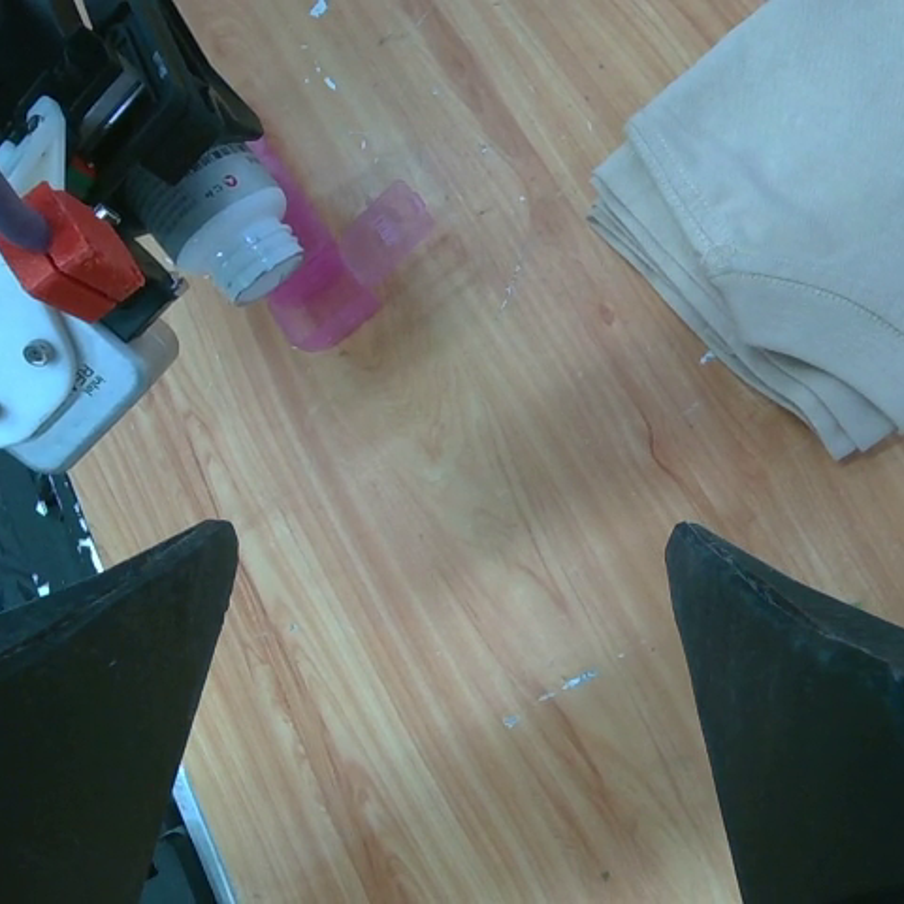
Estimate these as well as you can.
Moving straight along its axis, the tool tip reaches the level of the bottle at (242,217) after 15.6 cm.
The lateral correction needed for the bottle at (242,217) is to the left.
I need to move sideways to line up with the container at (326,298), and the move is 6.2 cm left.
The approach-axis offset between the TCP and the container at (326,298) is 18.1 cm.
